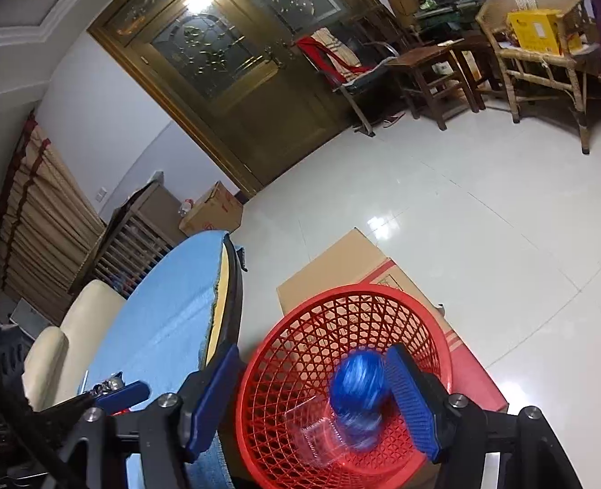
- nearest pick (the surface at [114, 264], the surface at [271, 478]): surface at [271, 478]
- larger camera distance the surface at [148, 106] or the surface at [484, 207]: surface at [148, 106]
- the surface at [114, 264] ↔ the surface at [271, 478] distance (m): 2.59
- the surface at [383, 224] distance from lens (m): 1.27
